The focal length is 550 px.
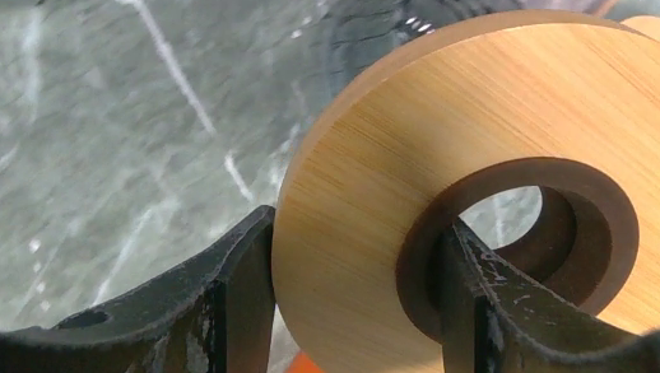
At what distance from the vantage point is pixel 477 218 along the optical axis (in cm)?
35.8

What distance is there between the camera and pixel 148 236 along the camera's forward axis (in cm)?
29.9

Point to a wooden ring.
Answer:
[514, 191]

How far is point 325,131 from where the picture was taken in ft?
0.373

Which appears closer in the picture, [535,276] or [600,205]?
[600,205]

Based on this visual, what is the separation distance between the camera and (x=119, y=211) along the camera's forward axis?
294 mm

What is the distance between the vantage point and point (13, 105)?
278mm

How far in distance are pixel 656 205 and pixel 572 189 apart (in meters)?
0.024

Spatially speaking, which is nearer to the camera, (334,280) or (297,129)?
(334,280)

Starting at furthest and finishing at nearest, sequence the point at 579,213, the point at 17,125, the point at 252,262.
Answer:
the point at 17,125 → the point at 579,213 → the point at 252,262

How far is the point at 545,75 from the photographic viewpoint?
10.8cm

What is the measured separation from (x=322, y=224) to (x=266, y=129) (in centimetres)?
19.8

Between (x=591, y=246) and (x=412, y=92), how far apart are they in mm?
68

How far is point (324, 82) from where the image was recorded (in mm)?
324

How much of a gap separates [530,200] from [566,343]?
327mm

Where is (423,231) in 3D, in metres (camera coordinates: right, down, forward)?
(0.022, 0.010, 0.126)

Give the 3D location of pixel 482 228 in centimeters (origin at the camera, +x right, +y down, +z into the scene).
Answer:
(10.2, 2.8, 36.0)

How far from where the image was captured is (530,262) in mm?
152
